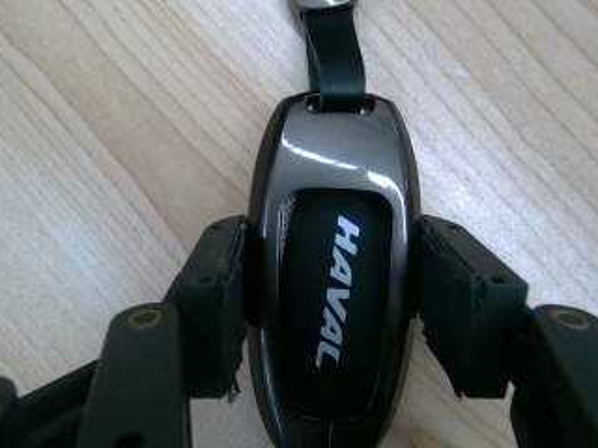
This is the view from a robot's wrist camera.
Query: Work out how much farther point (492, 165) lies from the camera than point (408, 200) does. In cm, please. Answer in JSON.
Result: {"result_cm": 2.8}
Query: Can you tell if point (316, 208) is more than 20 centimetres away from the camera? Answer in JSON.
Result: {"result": false}
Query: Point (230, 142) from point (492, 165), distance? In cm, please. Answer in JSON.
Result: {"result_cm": 7.1}
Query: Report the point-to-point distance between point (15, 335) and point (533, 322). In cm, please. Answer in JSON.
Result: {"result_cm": 13.2}
